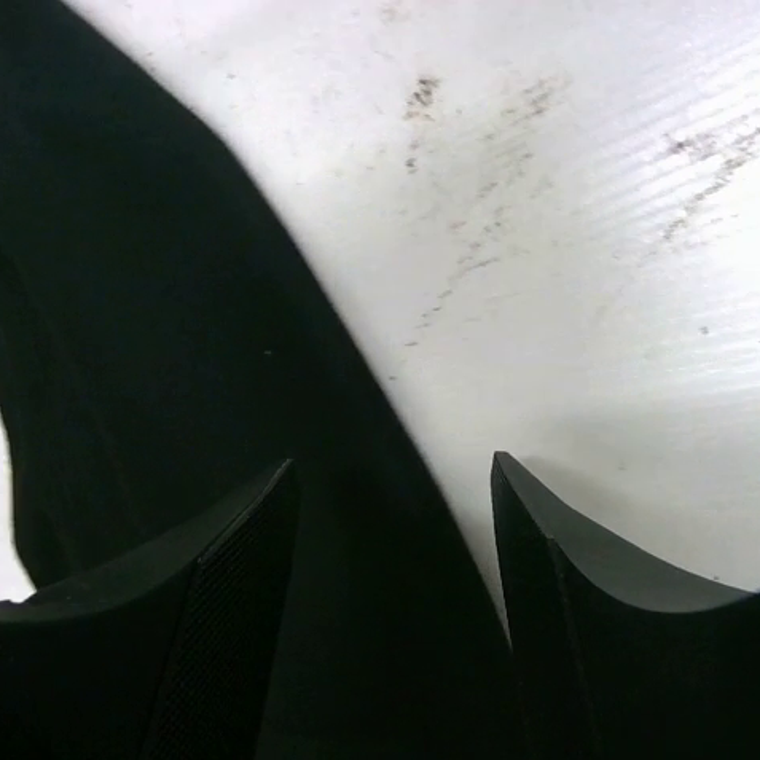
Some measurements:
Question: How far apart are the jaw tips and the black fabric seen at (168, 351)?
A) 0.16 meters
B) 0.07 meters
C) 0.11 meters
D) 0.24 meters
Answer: C

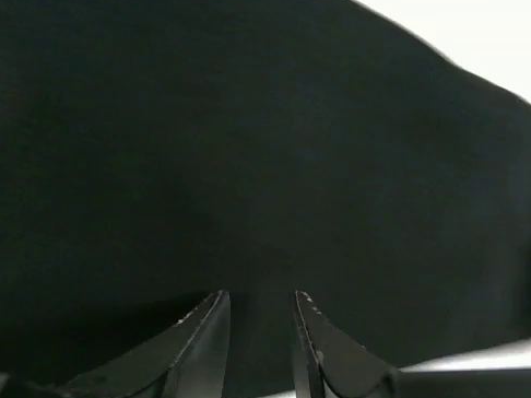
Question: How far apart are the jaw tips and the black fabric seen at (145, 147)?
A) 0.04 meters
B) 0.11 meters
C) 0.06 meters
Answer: C

